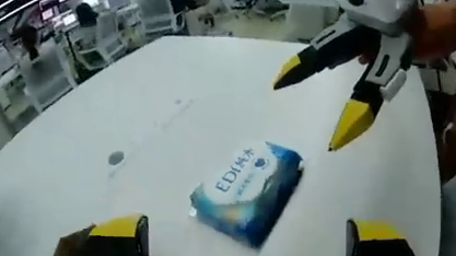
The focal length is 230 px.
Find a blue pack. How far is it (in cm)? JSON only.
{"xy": [243, 202], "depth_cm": 26.3}
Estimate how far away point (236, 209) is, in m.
0.262
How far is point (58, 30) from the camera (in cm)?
225.7
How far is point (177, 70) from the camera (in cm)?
73.4
